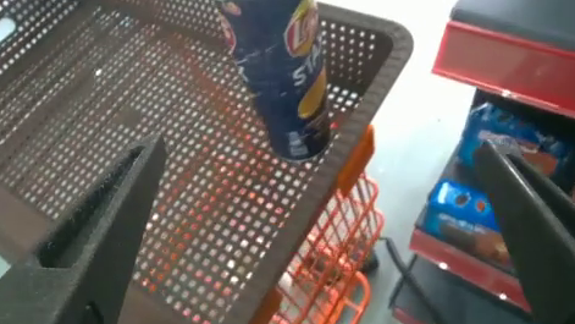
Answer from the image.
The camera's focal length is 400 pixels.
Estimate how far from the lens the blue can seen at (277, 59) is. Round it. Answer: approx. 27 cm
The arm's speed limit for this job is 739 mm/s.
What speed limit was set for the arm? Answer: 739 mm/s.
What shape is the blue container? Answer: A cylinder.
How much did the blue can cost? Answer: The photo can't show that.
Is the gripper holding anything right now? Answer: No, it looks empty.
What's the camera depth reading for the brown basket seen at (21, 95)? Round it. Answer: approx. 50 cm
